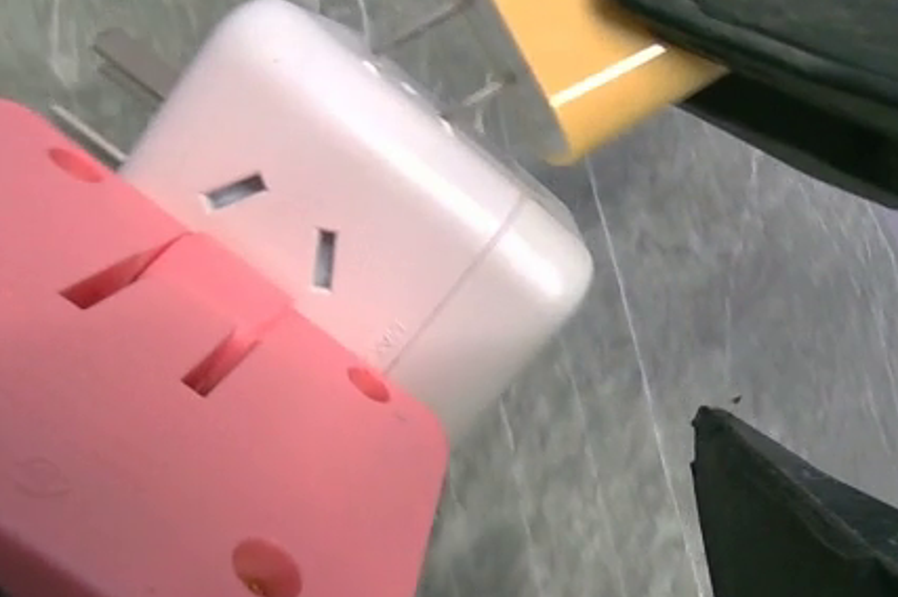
> What is the length of the white cube socket adapter at pixel 291,148 at its widest or tallest, whichever is longer? No need to be exact.
Roughly 0.06 m.
> Tell me the width of the white cube socket adapter at pixel 291,148 in the real world. No need to be exact.
Best guess: 0.03 m.
> Which is closer to the camera if you compare the white cube socket adapter at pixel 291,148 and the pink plug at pixel 141,505?
The closer one is the pink plug.
> In the actual world, the white cube socket adapter at pixel 291,148 is how far from the pink plug at pixel 141,505? No need to be exact.
Best guess: 0.05 m.
